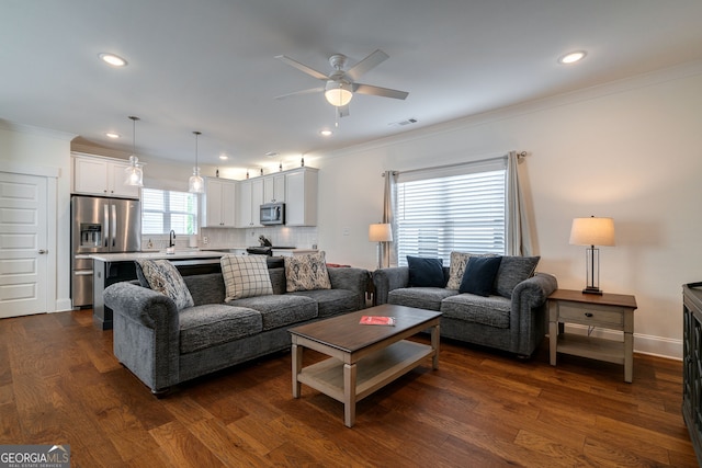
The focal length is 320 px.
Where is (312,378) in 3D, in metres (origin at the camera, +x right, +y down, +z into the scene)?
(-0.26, 0.97, 2.14)

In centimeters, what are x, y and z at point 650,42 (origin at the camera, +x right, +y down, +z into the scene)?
(235, -151, 251)

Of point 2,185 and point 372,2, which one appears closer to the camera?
point 372,2

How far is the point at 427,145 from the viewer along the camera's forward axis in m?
4.59

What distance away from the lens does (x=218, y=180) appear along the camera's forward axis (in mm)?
6875

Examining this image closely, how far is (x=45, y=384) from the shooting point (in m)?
2.39

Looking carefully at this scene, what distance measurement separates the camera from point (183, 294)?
9.09 ft

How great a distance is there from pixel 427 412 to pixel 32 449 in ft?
7.23

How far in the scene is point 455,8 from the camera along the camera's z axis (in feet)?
6.95

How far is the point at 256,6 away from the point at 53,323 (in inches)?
178

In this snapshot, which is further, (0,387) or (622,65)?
(622,65)

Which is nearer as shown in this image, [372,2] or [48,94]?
[372,2]

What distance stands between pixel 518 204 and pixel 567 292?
1099 mm

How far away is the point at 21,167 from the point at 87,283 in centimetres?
180

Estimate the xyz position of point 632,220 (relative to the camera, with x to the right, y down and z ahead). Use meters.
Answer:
(2.75, -0.13, 3.12)

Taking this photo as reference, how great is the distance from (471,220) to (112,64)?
163 inches

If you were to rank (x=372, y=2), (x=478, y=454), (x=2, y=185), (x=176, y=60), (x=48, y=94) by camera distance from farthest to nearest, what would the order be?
(x=2, y=185) → (x=48, y=94) → (x=176, y=60) → (x=372, y=2) → (x=478, y=454)

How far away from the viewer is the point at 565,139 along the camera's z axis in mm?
3486

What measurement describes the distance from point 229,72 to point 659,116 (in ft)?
13.3

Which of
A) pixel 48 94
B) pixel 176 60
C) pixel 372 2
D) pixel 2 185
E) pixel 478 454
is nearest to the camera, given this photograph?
pixel 478 454

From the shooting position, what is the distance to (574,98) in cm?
340

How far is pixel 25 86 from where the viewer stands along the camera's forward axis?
127 inches

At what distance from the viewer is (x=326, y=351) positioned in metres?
2.00
